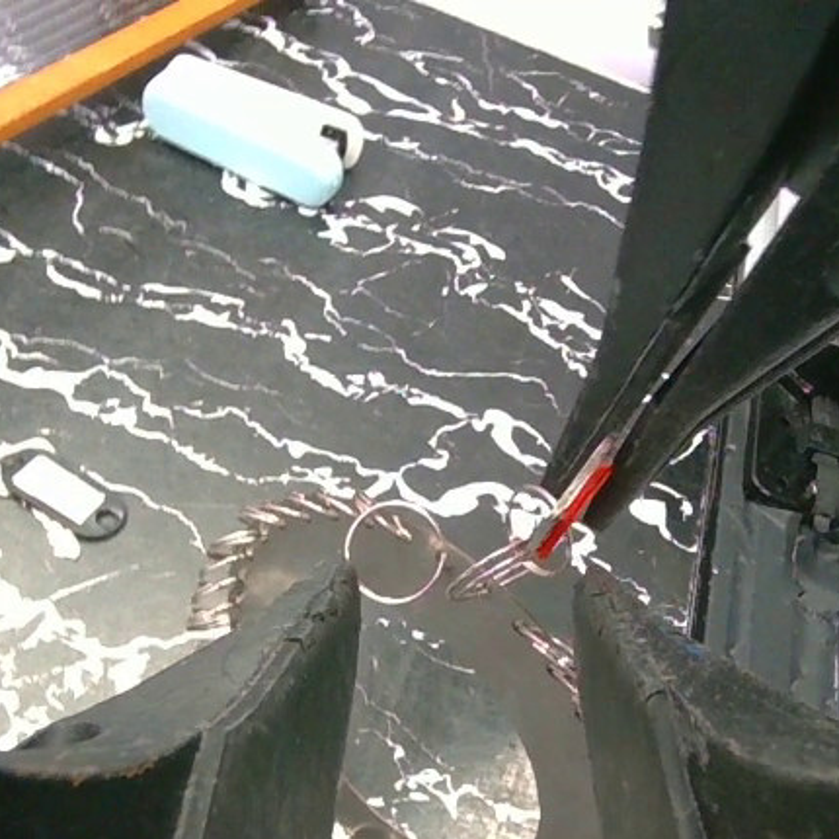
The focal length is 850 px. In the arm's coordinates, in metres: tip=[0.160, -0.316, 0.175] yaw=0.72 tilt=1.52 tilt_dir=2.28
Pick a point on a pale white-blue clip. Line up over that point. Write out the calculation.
Pale white-blue clip: pixel (250, 129)
Spot straight below the gripper: (341, 813)
Error right in the image ≈ -0.080 m
Error up in the image ≈ 0.309 m
Image right, in the arm's axes = (cos(yaw), sin(yaw)) = (cos(0.72), sin(0.72)) = (0.752, 0.659)
Image up, in the arm's axes = (-sin(yaw), cos(yaw)) = (-0.659, 0.752)
Move = error right × image right + error up × image up = -0.080 × (0.752, 0.659) + 0.309 × (-0.659, 0.752) = (-0.264, 0.180) m
Target = tip + move = (0.160, -0.316) + (-0.264, 0.180) = (-0.104, -0.136) m
Distance to move = √((-0.264)² + 0.180²) = 0.320 m
Lined up to begin with (within 0.02 m)? 0.320 ≥ 0.02, so no
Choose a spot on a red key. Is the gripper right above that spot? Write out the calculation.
Red key: pixel (574, 512)
Spot straight below the gripper: (341, 813)
Error right in the image ≈ 0.018 m
Error up in the image ≈ 0.010 m
Image right, in the arm's axes = (cos(yaw), sin(yaw)) = (cos(0.72), sin(0.72)) = (0.752, 0.659)
Image up, in the arm's axes = (-sin(yaw), cos(yaw)) = (-0.659, 0.752)
Move = error right × image right + error up × image up = 0.018 × (0.752, 0.659) + 0.010 × (-0.659, 0.752) = (0.007, 0.019) m
Target = tip + move = (0.160, -0.316) + (0.007, 0.019) = (0.167, -0.297) m
Distance to move = √(0.007² + 0.019²) = 0.02025 m
Lined up (within 0.02 m)? 0.02025 ≥ 0.02, so no
